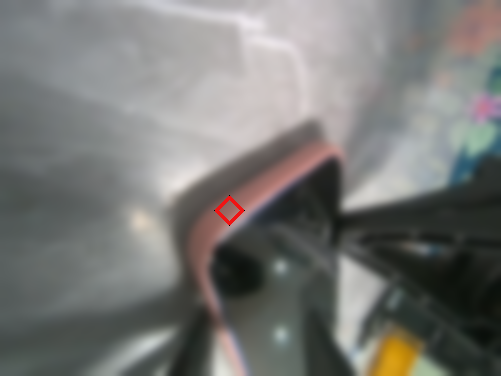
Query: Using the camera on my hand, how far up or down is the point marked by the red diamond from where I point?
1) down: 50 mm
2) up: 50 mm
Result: 2) up: 50 mm
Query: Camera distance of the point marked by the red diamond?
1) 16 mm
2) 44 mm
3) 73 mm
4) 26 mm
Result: 3) 73 mm
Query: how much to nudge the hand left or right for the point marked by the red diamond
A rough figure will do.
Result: left: 9 mm
